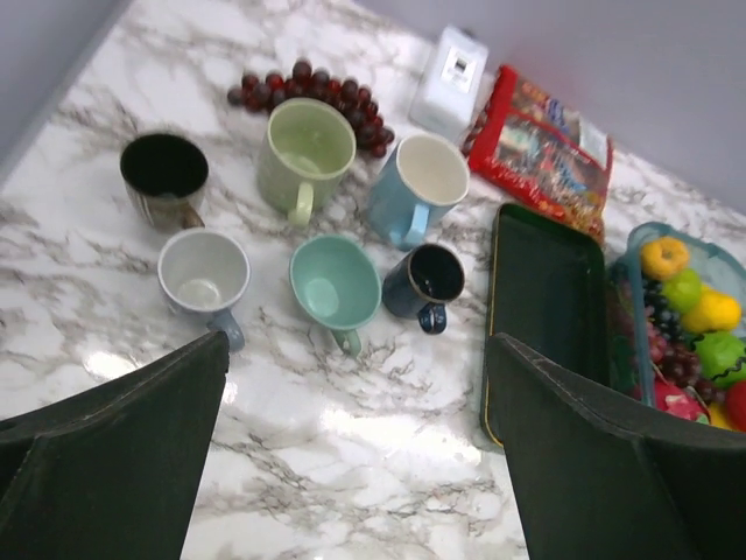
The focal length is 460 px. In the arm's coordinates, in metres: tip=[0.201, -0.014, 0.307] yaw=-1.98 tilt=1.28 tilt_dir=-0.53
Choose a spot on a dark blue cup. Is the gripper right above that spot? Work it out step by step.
Dark blue cup: at (431, 280)
Going straight down, the gripper lands at: (242, 424)
Gap right in the picture ≈ 0.181 m
Gap up in the picture ≈ 0.155 m
Picture right, in the arm's axes = (cos(yaw), sin(yaw)) = (cos(-1.98), sin(-1.98)) = (-0.398, -0.917)
Picture up, in the arm's axes = (-sin(yaw), cos(yaw)) = (0.917, -0.398)
Move = gap right × picture right + gap up × picture up = 0.181 × (-0.398, -0.917) + 0.155 × (0.917, -0.398) = (0.070, -0.228) m
Goal = tip + move = (0.201, -0.014) + (0.070, -0.228) = (0.271, -0.242) m
Distance to move = √(0.070² + (-0.228)²) = 0.239 m
Lined up (within 0.02 m)? 0.239 ≥ 0.02, so no
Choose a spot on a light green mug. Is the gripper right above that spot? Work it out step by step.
Light green mug: at (307, 154)
Going straight down, the gripper lands at: (242, 424)
Gap right in the picture ≈ 0.036 m
Gap up in the picture ≈ 0.282 m
Picture right, in the arm's axes = (cos(yaw), sin(yaw)) = (cos(-1.98), sin(-1.98)) = (-0.398, -0.917)
Picture up, in the arm's axes = (-sin(yaw), cos(yaw)) = (0.917, -0.398)
Move = gap right × picture right + gap up × picture up = 0.036 × (-0.398, -0.917) + 0.282 × (0.917, -0.398) = (0.244, -0.145) m
Goal = tip + move = (0.201, -0.014) + (0.244, -0.145) = (0.445, -0.159) m
Distance to move = √(0.244² + (-0.145)²) = 0.284 m
Lined up (within 0.02 m)? 0.284 ≥ 0.02, so no
